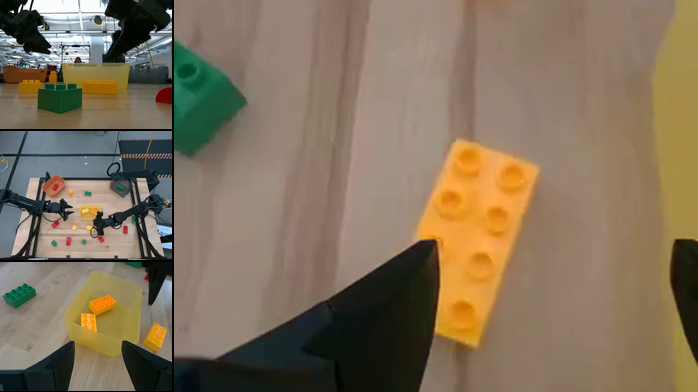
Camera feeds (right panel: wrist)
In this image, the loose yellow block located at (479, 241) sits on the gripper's left.
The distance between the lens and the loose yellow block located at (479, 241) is 6 inches.
